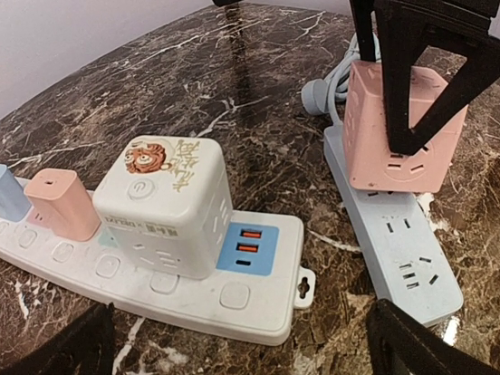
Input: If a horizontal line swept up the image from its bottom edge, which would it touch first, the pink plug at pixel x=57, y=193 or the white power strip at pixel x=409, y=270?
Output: The white power strip.
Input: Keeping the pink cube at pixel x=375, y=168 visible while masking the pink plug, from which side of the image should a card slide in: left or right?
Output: Left.
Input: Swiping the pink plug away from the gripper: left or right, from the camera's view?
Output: Left.
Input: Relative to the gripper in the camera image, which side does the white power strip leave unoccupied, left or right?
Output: Left.
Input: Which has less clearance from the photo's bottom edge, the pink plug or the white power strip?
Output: The white power strip.
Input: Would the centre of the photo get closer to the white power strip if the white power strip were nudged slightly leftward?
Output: Yes.
